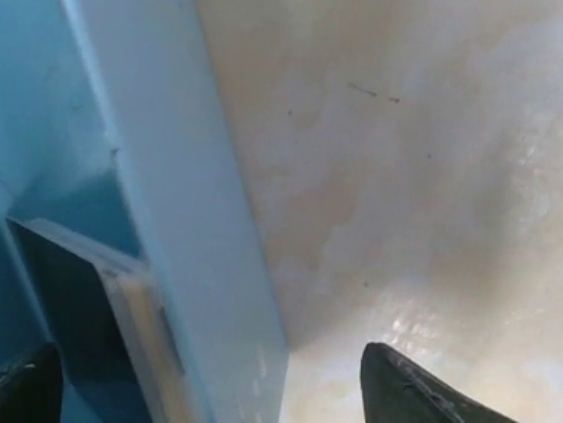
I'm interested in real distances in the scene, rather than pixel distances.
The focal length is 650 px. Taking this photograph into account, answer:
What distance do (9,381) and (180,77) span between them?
68 millimetres

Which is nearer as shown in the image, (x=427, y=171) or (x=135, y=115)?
(x=135, y=115)

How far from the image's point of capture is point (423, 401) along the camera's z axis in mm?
108

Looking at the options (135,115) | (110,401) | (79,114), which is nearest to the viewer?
(135,115)

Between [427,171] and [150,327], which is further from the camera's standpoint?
[427,171]

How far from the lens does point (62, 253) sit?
15.0 cm

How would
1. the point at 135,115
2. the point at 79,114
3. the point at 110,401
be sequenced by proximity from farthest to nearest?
1. the point at 79,114
2. the point at 110,401
3. the point at 135,115

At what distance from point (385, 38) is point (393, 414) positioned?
0.083 metres

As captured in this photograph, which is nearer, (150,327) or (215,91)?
(150,327)

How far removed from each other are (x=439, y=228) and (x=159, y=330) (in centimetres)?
8.0

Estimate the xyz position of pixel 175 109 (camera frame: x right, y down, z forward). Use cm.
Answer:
(-2.1, -2.0, 12.8)

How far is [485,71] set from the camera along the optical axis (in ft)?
0.497

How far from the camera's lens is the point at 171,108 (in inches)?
4.92

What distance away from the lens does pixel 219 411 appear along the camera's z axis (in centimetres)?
11.6

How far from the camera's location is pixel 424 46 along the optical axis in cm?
15.2

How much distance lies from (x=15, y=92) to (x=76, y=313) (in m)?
0.062

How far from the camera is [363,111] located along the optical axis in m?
0.158

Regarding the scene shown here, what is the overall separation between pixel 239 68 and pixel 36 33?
0.174ft

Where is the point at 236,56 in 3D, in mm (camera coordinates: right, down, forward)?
(-11, -37, 159)

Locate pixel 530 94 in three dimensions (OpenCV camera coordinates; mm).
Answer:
(55, -25, 151)

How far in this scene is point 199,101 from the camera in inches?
5.69

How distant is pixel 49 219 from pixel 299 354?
80 millimetres

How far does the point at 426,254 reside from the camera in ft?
0.548
